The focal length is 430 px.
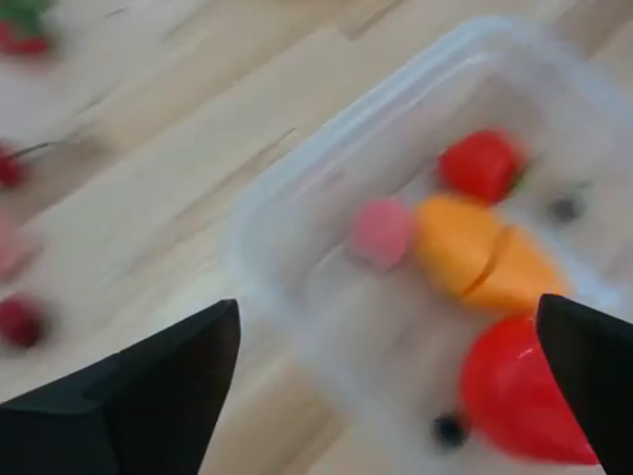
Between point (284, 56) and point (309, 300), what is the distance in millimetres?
149

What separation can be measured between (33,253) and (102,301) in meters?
0.041

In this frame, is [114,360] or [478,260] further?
[478,260]

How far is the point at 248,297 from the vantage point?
0.667ft

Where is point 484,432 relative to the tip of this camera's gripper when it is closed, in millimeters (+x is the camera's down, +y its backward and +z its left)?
(54, -50, -46)

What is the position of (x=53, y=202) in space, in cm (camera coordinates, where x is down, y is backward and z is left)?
(-1.7, -21.7, 12.8)

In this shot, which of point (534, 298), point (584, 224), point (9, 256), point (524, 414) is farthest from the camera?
point (584, 224)

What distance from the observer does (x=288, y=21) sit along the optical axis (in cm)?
26.7

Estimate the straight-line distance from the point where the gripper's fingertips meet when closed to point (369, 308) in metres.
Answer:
0.097

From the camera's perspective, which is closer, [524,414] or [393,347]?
[524,414]

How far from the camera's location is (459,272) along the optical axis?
0.580ft

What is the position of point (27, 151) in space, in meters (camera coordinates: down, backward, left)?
(-0.044, -0.226, 0.146)

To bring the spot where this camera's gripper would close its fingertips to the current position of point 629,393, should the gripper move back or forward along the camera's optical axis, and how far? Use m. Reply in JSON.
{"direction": "back", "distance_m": 0.037}

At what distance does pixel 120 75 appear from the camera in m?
0.246

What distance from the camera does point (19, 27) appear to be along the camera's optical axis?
225 mm

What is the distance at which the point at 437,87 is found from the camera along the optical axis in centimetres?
17.7

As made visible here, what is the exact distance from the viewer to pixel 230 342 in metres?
0.101

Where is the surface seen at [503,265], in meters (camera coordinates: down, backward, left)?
(0.012, -0.174, -0.079)

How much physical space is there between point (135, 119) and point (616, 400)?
0.241 metres

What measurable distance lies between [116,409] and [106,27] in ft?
0.862

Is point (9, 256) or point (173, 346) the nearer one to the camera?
point (173, 346)

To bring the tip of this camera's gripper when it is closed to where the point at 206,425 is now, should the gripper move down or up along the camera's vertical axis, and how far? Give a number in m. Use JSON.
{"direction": "down", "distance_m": 0.019}

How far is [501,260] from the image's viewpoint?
0.175 metres

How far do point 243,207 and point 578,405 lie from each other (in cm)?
10.8

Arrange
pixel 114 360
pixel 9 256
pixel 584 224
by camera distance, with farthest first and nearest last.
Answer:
1. pixel 584 224
2. pixel 9 256
3. pixel 114 360

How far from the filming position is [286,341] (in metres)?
0.197

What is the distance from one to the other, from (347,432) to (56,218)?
0.170m
